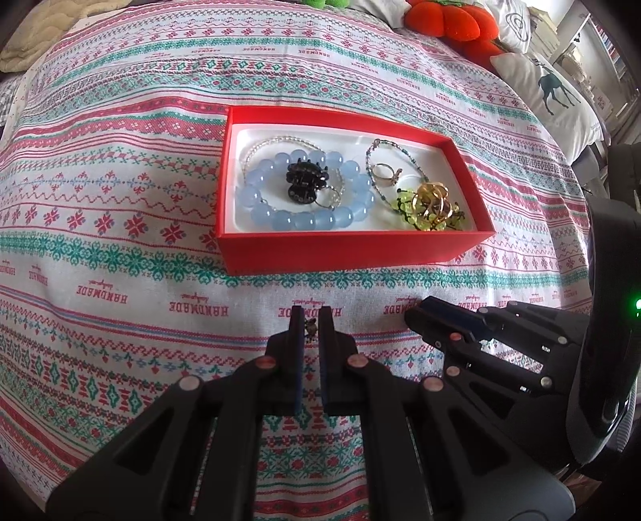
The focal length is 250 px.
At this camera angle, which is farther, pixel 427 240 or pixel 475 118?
pixel 475 118

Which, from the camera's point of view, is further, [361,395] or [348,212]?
[348,212]

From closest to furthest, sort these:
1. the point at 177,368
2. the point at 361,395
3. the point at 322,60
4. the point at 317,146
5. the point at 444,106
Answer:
the point at 361,395 < the point at 177,368 < the point at 317,146 < the point at 322,60 < the point at 444,106

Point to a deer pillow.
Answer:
(557, 88)

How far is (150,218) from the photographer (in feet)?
0.452

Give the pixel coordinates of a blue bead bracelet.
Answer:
(304, 218)

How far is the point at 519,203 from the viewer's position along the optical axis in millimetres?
249

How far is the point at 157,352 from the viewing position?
113mm

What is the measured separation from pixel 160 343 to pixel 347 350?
106mm

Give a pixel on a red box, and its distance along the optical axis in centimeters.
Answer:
(353,250), 12.8 centimeters

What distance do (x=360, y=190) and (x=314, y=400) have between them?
4.99 inches

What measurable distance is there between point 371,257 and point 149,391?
0.155 meters

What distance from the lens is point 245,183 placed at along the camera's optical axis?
0.123 m

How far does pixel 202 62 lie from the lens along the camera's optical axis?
18.4 cm

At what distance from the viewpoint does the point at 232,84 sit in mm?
187

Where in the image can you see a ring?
[382,172]

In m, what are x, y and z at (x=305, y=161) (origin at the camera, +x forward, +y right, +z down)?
(0.139, -0.002, -0.054)

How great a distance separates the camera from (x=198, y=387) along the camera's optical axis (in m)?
0.063

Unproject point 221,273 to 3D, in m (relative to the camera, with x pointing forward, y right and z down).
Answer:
(0.142, -0.054, 0.012)

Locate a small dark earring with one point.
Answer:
(310, 328)

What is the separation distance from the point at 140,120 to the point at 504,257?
1.256 ft

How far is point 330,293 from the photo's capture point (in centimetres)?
15.1

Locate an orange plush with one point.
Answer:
(452, 24)
